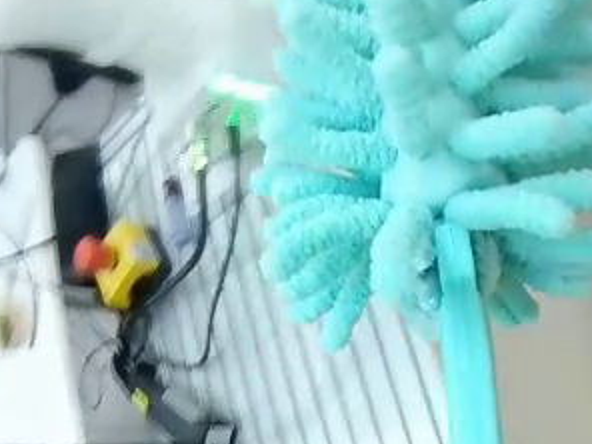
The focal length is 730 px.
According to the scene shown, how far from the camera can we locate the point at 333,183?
0.160 metres

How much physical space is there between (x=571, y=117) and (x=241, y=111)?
593mm

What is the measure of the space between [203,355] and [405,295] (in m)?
0.670

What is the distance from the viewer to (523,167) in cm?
14.5

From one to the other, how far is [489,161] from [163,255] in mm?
730

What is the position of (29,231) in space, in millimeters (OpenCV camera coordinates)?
(-345, 5, 900)

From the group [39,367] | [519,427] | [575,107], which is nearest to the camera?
[575,107]

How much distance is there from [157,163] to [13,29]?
1.231 feet

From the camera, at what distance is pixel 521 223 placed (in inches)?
5.26

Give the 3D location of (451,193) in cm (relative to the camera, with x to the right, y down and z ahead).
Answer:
(3.1, -0.6, 14.2)

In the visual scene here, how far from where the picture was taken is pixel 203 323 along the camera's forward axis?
31.15 inches

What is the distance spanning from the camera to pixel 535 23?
13.7 cm

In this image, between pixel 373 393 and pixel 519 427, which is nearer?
pixel 519 427

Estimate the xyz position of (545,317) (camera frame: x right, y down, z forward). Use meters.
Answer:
(0.130, 0.048, 0.363)

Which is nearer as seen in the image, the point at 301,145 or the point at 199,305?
the point at 301,145

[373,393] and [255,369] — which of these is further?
[255,369]

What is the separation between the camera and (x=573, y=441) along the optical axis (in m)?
0.338

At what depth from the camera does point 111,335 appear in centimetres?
89.3

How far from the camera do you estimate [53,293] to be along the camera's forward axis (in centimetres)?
86.4

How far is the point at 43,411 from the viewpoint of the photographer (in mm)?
833

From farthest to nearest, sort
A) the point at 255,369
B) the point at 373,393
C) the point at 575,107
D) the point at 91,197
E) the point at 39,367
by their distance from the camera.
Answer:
the point at 91,197 → the point at 39,367 → the point at 255,369 → the point at 373,393 → the point at 575,107

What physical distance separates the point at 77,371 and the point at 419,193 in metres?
0.783

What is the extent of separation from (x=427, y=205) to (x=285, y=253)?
0.113 feet
